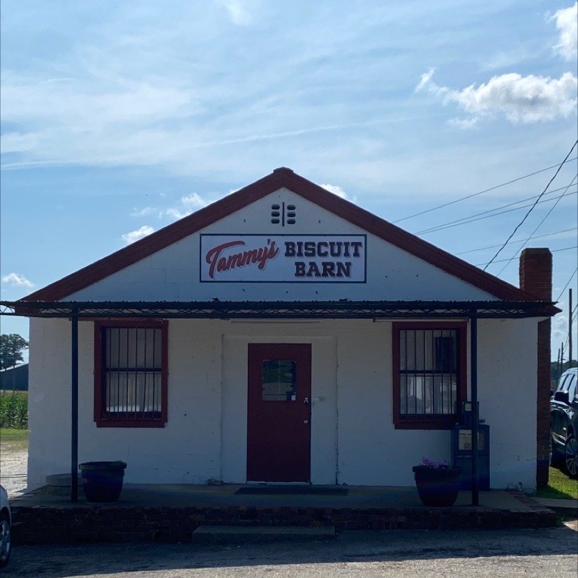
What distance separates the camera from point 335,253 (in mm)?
13398

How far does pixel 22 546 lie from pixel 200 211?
18.0 ft

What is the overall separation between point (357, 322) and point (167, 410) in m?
3.25

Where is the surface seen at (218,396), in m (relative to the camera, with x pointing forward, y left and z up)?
(13.52, 1.10, -1.67)

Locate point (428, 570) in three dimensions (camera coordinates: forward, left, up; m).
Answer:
(8.95, -1.43, -2.89)

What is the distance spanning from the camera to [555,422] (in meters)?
16.9

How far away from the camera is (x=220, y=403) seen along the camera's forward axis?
44.4 feet

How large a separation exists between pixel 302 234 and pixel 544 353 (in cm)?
470

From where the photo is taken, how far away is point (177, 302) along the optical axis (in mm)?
11695

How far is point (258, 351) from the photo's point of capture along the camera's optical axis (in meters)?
13.7

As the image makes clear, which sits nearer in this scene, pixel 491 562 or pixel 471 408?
pixel 491 562

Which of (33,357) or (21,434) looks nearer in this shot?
(33,357)

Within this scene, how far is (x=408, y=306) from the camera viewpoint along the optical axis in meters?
11.6

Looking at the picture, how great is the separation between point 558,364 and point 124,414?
1396 inches

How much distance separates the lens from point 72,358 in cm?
1244

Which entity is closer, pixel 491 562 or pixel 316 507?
pixel 491 562

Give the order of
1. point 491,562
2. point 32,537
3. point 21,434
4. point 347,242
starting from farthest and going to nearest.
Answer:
point 21,434, point 347,242, point 32,537, point 491,562

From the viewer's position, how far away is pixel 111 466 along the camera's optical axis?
11789 millimetres

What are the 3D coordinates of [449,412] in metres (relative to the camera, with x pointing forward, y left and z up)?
(13.53, -2.48, -1.92)

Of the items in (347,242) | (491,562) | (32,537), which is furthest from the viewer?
(347,242)

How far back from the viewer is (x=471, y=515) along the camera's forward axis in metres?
11.1

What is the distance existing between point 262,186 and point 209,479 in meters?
4.60

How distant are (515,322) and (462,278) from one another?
109 centimetres
